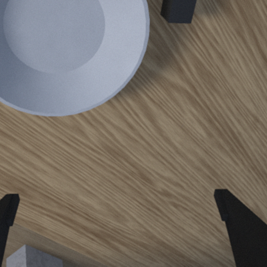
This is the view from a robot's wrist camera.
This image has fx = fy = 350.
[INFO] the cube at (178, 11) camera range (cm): 27.5
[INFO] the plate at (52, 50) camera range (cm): 28.0
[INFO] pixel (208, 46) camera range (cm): 32.6
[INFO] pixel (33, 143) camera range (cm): 33.8
